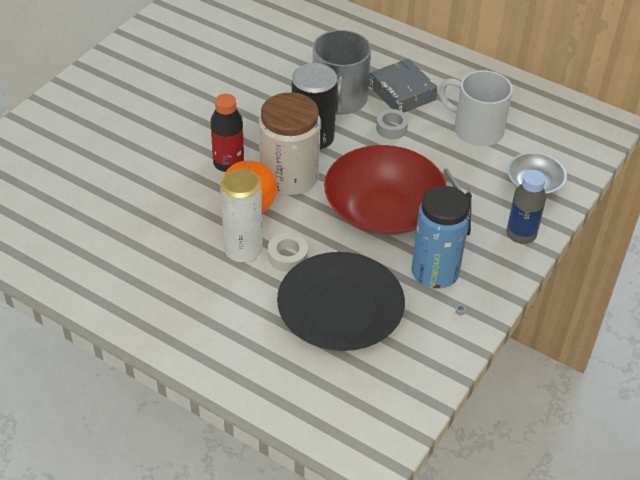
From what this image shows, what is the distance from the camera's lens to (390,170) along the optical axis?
5.302 feet

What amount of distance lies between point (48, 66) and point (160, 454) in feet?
3.07

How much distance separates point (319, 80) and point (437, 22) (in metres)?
0.51

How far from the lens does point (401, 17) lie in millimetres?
2062

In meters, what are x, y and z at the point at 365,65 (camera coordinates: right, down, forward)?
(0.069, -0.266, 1.674)

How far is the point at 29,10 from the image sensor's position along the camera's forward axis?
95.89 inches

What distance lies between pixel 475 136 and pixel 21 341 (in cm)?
124.3

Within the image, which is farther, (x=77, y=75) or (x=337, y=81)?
(x=77, y=75)

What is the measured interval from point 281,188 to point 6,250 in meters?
0.39

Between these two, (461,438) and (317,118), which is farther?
(461,438)

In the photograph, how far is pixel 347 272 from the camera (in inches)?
58.73

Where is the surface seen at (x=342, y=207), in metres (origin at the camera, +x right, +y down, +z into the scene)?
(0.032, -0.046, 1.566)

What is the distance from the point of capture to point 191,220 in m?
1.56

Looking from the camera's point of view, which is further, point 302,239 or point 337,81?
point 337,81

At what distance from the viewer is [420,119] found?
1.72m

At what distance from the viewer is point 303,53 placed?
182.6cm

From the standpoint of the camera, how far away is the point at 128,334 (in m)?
1.42
